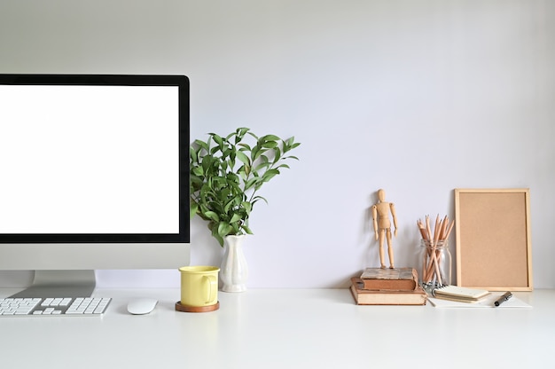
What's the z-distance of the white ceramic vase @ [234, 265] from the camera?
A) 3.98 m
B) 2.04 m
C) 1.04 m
B)
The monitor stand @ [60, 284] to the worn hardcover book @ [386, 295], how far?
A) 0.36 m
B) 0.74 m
B)
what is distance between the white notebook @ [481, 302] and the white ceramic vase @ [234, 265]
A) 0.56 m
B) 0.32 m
A)
